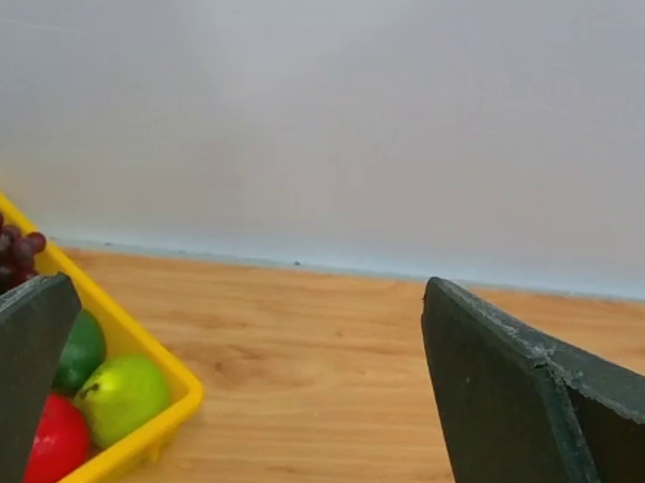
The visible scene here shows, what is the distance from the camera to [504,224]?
791 mm

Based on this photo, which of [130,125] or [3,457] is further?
[130,125]

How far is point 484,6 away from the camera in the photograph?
24.35 inches

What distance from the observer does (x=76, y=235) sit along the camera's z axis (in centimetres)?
69.4

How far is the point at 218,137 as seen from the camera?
65.2 cm

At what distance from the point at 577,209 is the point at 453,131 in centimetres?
20.8

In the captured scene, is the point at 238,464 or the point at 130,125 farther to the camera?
the point at 130,125

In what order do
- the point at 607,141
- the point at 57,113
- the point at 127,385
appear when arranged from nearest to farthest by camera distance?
the point at 127,385
the point at 57,113
the point at 607,141

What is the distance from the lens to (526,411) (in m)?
0.100

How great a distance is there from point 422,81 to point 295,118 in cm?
13.4

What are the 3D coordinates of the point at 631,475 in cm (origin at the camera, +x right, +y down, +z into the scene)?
(3.4, 2.6, 7.5)

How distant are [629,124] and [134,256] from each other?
22.47 inches

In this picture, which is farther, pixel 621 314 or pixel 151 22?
pixel 621 314

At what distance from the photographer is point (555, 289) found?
0.870 metres

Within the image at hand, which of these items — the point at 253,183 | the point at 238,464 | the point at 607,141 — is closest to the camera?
the point at 238,464

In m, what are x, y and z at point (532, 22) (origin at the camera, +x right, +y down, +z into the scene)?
(0.205, -0.217, 0.638)

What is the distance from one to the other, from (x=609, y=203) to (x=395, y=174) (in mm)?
276

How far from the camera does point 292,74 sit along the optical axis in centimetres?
62.5

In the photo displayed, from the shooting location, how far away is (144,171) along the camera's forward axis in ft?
2.167

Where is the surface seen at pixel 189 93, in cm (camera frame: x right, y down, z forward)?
(-13.5, -15.0, 61.7)

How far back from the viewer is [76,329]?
498 millimetres

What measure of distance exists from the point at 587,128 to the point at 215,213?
42.5 cm

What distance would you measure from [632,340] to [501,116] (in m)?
0.334
